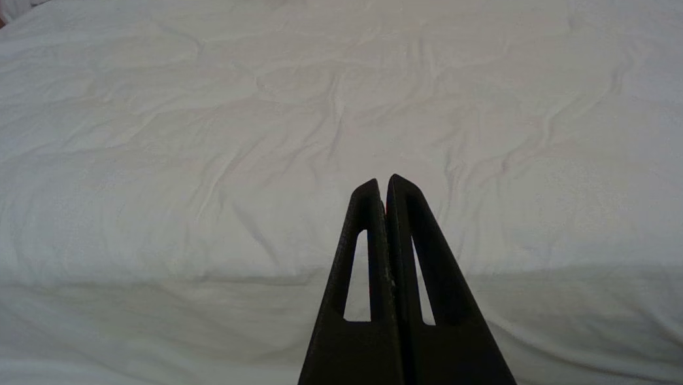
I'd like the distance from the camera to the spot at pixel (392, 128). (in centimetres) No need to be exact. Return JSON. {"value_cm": 60}
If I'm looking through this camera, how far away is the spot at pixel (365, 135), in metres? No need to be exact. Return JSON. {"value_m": 0.59}
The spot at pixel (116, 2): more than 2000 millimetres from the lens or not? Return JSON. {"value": false}
